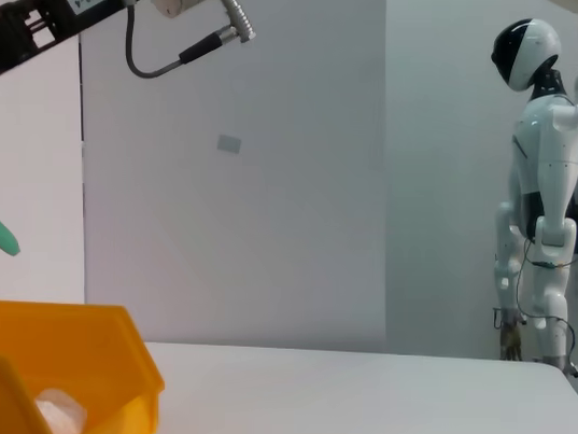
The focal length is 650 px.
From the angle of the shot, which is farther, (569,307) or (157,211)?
(569,307)

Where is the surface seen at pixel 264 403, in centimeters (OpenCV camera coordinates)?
(-2.4, 18.1, 64.4)

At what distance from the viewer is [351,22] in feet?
2.706

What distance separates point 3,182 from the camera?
2.319ft

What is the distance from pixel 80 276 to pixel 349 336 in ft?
1.184

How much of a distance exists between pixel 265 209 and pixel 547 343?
3.949 ft

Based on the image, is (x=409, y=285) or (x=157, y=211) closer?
(x=157, y=211)

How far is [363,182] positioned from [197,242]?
0.752 feet

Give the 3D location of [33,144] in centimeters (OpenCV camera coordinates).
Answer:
(-29.5, -8.4, 76.2)

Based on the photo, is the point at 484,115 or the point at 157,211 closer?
the point at 157,211

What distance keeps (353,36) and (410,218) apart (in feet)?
6.430

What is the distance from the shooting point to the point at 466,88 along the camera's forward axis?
2.652 m

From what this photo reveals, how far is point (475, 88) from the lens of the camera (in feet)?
8.689

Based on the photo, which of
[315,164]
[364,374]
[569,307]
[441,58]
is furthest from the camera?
[441,58]

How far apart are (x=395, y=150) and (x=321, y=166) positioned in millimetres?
1927

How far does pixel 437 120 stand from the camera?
268.0 cm

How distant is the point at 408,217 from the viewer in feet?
8.946

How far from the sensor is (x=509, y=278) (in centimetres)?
226.4

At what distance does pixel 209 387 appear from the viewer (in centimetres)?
69.1

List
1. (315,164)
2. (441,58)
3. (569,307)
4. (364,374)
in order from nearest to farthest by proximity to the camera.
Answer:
(364,374), (315,164), (569,307), (441,58)

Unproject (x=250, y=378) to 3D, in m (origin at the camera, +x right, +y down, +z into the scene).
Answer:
(-0.042, 0.174, 0.714)

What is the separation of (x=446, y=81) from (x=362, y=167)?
1.962 m

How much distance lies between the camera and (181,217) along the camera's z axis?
0.858 metres
